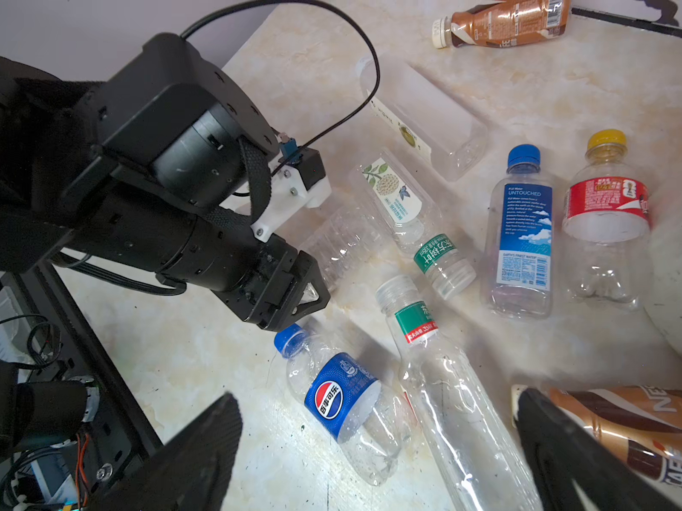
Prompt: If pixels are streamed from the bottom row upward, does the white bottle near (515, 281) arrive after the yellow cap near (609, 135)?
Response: no

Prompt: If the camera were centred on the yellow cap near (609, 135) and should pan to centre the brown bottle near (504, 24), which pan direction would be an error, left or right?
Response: right

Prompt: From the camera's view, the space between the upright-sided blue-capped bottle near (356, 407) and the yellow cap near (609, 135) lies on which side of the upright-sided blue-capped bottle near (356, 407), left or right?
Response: right

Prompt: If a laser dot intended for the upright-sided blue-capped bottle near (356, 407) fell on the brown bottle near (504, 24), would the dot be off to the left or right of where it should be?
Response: right

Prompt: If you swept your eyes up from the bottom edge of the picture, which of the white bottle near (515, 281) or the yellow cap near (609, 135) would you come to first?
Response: the white bottle

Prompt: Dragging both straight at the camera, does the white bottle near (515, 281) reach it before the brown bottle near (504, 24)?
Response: yes

